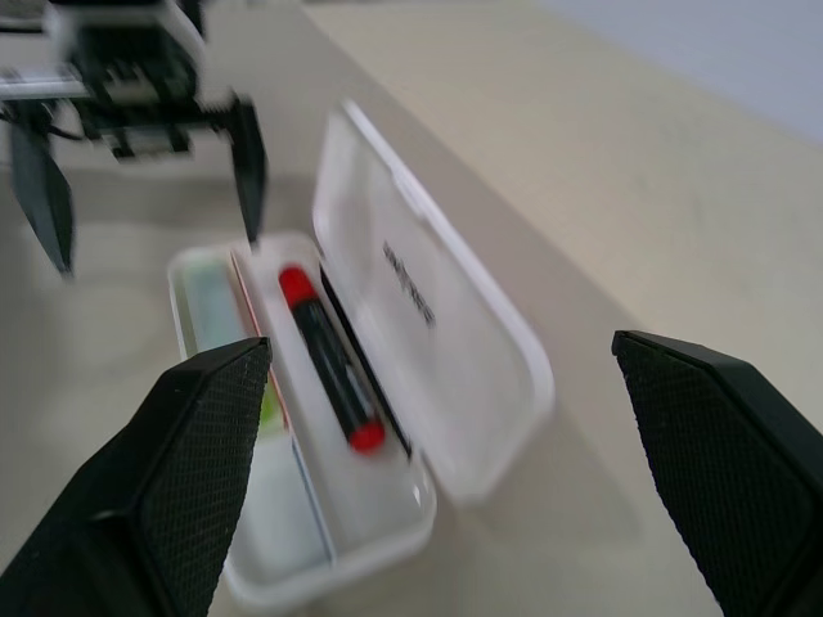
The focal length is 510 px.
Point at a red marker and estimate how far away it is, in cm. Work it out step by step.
Location: (352, 408)
Edge pixels: (315, 366), (345, 352)
Size in the image = √((345 − 315)² + (366 − 352)²) = 33 px
Real size ≈ 1.7 cm
Distance from the camera = focal length × real size / size in the image = 510 × 1.7 / 33 = 26.3 cm
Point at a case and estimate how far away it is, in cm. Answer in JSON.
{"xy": [461, 369], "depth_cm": 19.7}
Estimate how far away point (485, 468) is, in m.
0.189
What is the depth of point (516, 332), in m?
0.162
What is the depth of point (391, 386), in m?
0.251
